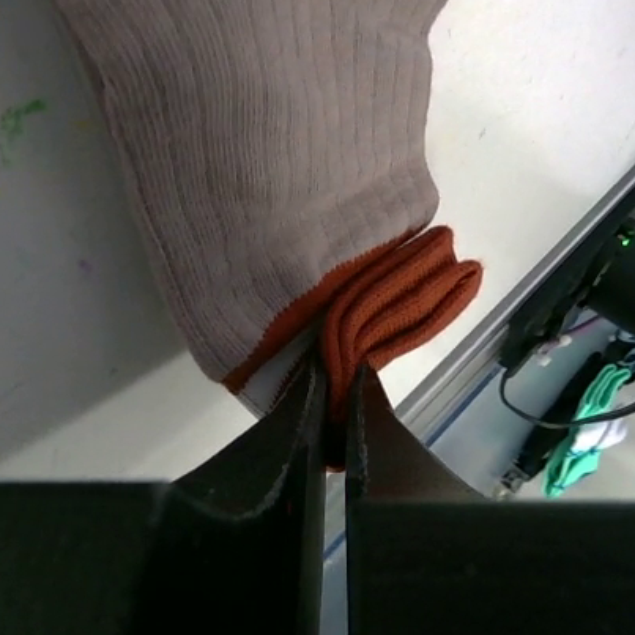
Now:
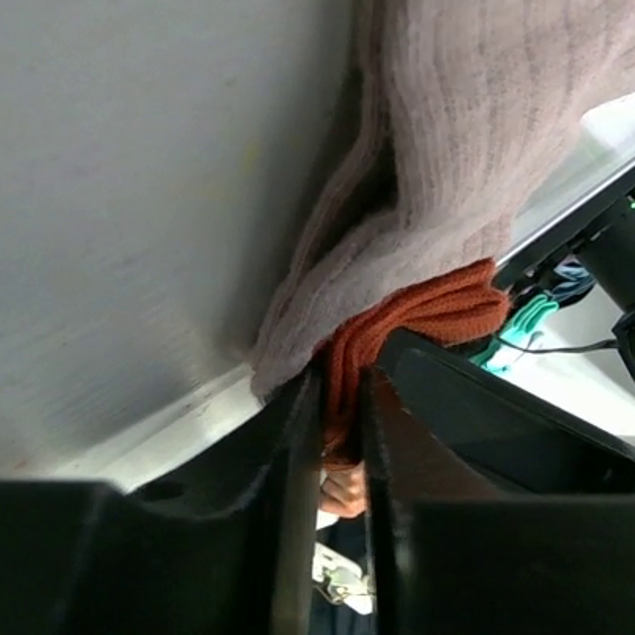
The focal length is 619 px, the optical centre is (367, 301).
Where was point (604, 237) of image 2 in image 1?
[605, 279]
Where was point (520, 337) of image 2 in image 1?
[597, 411]
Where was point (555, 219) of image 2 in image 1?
[539, 274]
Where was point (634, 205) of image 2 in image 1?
[626, 242]
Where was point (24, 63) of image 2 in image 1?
out of view
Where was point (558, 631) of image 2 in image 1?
on the gripper
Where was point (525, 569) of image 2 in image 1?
on the gripper
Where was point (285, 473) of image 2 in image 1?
on the gripper
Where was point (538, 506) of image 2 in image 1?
on the gripper
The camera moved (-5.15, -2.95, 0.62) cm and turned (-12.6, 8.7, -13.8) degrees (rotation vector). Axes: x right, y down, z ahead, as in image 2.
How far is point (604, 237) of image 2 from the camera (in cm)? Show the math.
Match in image 1: (605, 279)
Lens distortion: small
Corrected for the turn = (605, 279) rotated by (12.6, -8.7, 13.8) degrees = (521, 191)
Parallax in x = 521 - 604 = -83 px
Pixels from centre = 521 - 367 = 154 px
Depth = (focal length · move right - pixels from centre · move ahead) / parallax = (619 · (-5.15) - 154 · 0.62) / (-83) = (-3187.85 - 95.48) / (-83) = -3283.33 / (-83) = 39.6 cm
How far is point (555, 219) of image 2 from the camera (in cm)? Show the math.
Match in image 1: (539, 274)
Lens distortion: small
Corrected for the turn = (539, 274) rotated by (12.6, -8.7, 13.8) degrees = (463, 169)
Parallax in x = 463 - 555 = -92 px
Pixels from centre = 463 - 367 = 96 px
Depth = (focal length · move right - pixels from centre · move ahead) / parallax = (619 · (-5.15) - 96 · 0.62) / (-92) = (-3187.85 - 59.52) / (-92) = -3247.37 / (-92) = 35.3 cm
